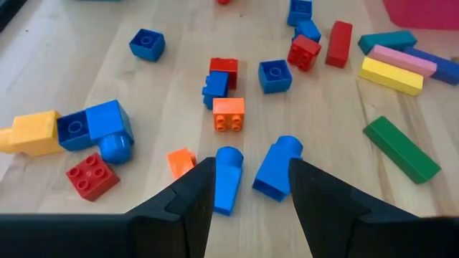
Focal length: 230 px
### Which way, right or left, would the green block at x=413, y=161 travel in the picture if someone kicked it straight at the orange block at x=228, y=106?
left

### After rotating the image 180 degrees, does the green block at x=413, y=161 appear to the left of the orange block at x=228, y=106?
yes

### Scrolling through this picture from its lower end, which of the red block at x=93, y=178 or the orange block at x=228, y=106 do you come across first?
the red block

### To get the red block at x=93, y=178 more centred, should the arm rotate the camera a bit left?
yes

